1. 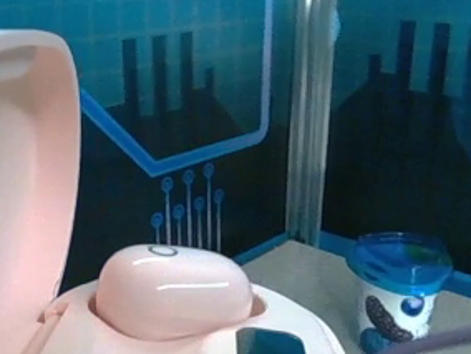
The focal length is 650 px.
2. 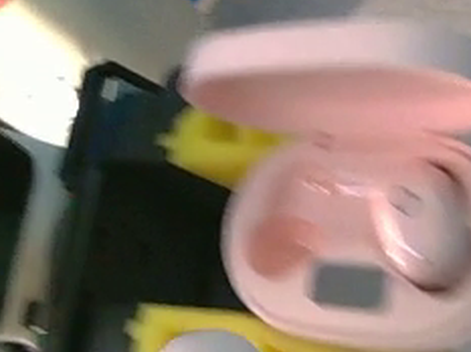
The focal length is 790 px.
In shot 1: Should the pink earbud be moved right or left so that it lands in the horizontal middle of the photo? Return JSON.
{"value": "right"}
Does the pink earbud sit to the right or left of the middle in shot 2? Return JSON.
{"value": "right"}
